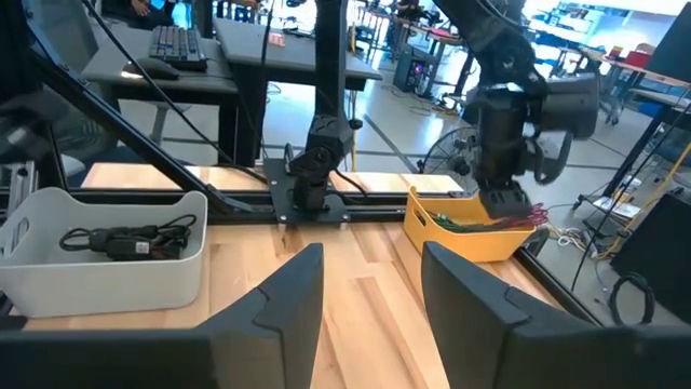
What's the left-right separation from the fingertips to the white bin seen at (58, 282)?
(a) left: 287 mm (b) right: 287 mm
a
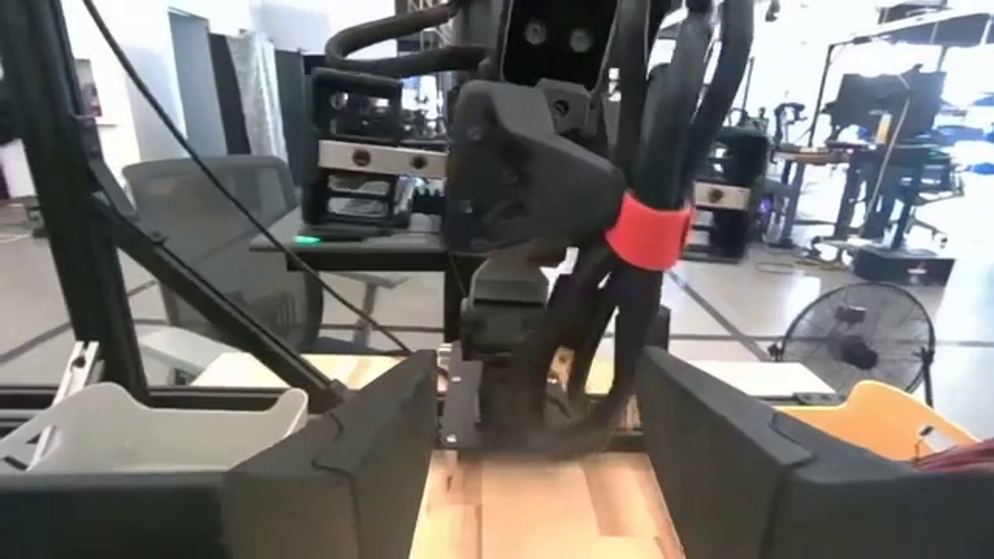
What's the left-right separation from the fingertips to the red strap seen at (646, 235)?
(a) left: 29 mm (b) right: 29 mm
b
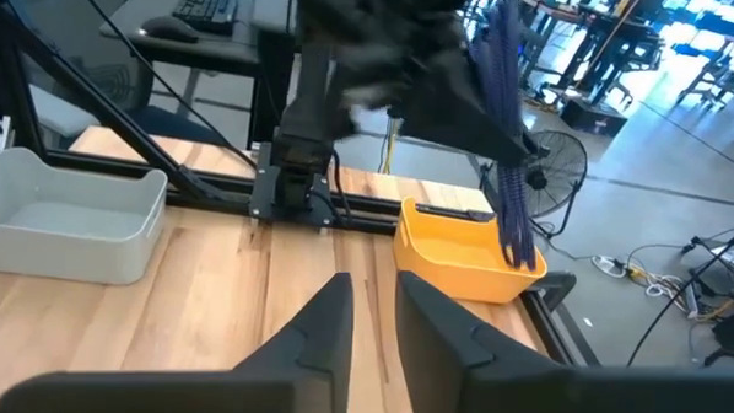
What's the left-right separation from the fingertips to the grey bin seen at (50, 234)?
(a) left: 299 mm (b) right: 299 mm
a
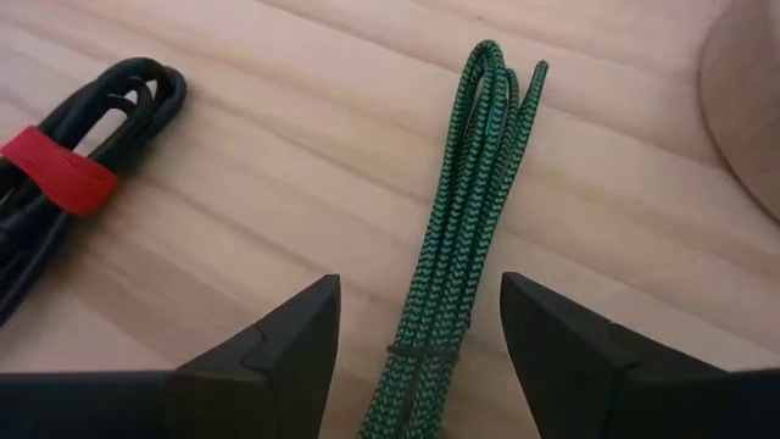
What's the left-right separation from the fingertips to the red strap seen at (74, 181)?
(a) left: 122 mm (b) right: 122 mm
a
